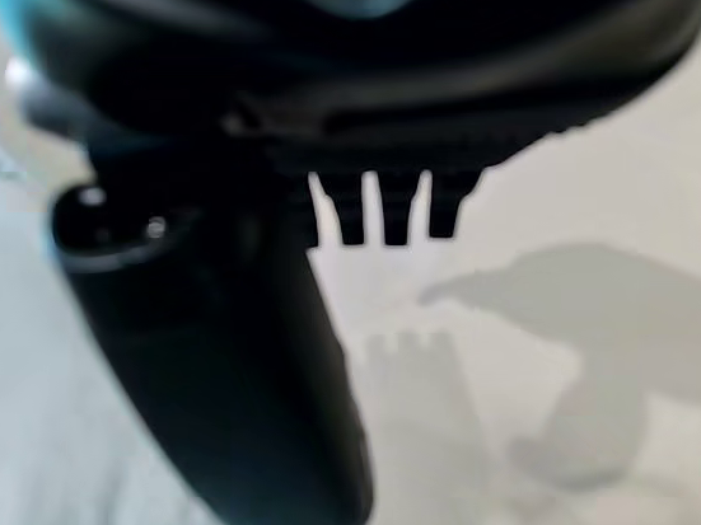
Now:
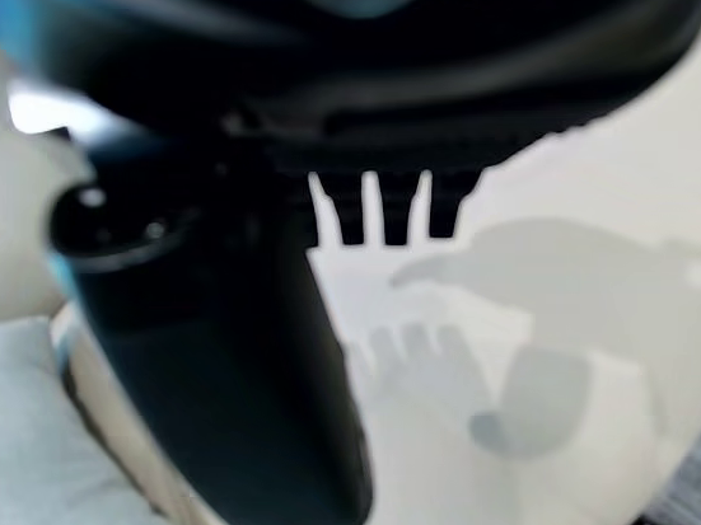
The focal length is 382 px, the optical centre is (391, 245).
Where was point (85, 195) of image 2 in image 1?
on the gripper
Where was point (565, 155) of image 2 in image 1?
out of view
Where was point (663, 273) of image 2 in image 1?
out of view
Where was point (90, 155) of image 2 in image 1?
on the gripper
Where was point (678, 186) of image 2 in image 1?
out of view
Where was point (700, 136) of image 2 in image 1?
out of view
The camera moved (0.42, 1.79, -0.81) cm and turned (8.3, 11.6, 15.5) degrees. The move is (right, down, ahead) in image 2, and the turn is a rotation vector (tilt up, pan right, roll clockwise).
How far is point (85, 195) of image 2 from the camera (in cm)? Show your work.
Match in image 1: it moves with the camera, so can't triangulate
Depth by eye ≈ 7.8 cm
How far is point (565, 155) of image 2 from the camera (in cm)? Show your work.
Match in image 1: out of view, so can't triangulate
Depth by eye ≈ 28.1 cm
